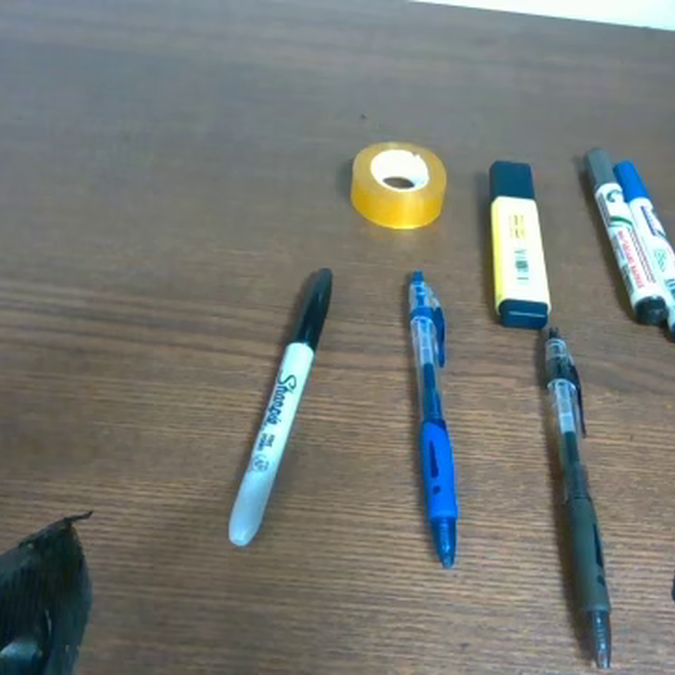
The gripper's remaining advance to be level with the yellow highlighter is 21 centimetres.
Only counting the approach direction, the black cap at (315, 299) is forward of the fingertip plane by 19 centimetres.
The tape roll has a depth from the camera of 35 centimetres.
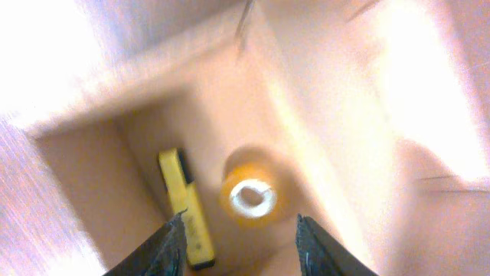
The gripper's remaining advance to be level with the yellow highlighter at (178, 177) is 13 centimetres.
Only counting the approach direction, the tape roll is forward of the fingertip plane by 13 centimetres.
